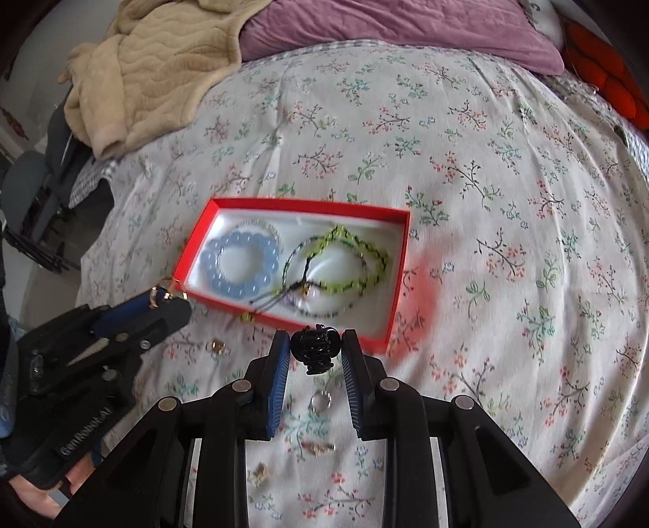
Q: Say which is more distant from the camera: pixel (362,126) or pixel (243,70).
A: Pixel (243,70).
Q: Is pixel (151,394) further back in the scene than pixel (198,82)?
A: No.
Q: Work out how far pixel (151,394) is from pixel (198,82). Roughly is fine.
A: 58 cm.
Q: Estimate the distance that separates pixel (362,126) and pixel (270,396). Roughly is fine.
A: 31 cm.
